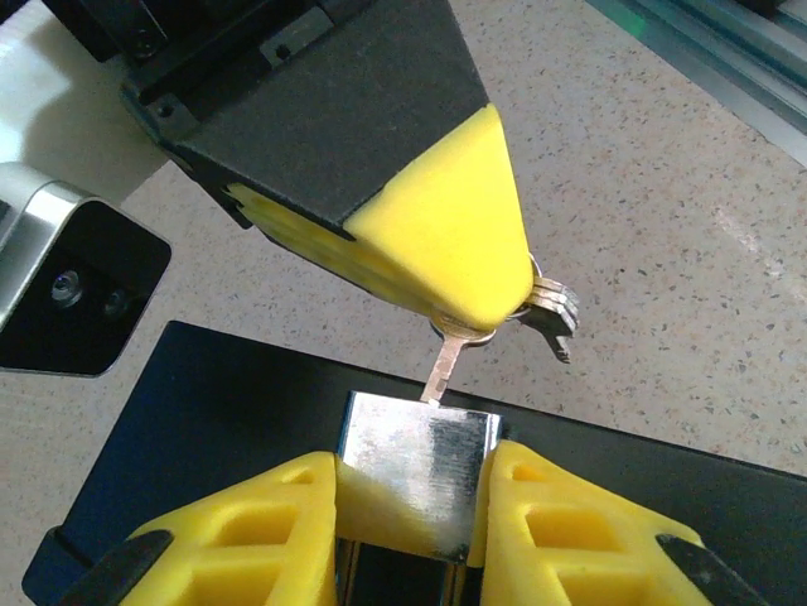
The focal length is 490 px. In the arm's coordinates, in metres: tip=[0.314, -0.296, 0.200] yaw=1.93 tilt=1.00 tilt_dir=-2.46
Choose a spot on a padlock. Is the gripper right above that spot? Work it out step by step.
Padlock: at (423, 455)
Going straight down, the gripper lands at: (410, 482)
Gap right in the picture ≈ 0.007 m
Gap up in the picture ≈ 0.004 m
Picture right, in the arm's axes = (cos(yaw), sin(yaw)) = (cos(1.93), sin(1.93)) = (-0.352, 0.936)
Picture up, in the arm's axes = (-sin(yaw), cos(yaw)) = (-0.936, -0.352)
Move = gap right × picture right + gap up × picture up = 0.007 × (-0.352, 0.936) + 0.004 × (-0.936, -0.352) = (-0.006, 0.005) m
Target = tip + move = (0.314, -0.296) + (-0.006, 0.005) = (0.308, -0.291) m
Distance to move = √((-0.006)² + 0.005²) = 0.008 m
Lined up (within 0.02 m)? 0.008 < 0.02, so yes
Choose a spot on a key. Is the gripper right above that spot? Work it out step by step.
Key: at (443, 369)
Going straight down, the gripper lands at: (410, 482)
Gap right in the picture ≈ 0.008 m
Gap up in the picture ≈ 0.021 m
Picture right, in the arm's axes = (cos(yaw), sin(yaw)) = (cos(1.93), sin(1.93)) = (-0.352, 0.936)
Picture up, in the arm's axes = (-sin(yaw), cos(yaw)) = (-0.936, -0.352)
Move = gap right × picture right + gap up × picture up = 0.008 × (-0.352, 0.936) + 0.021 × (-0.936, -0.352) = (-0.022, 0.000) m
Target = tip + move = (0.314, -0.296) + (-0.022, 0.000) = (0.292, -0.296) m
Distance to move = √((-0.022)² + 0.000²) = 0.022 m
Lined up (within 0.02 m)? 0.022 ≥ 0.02, so no
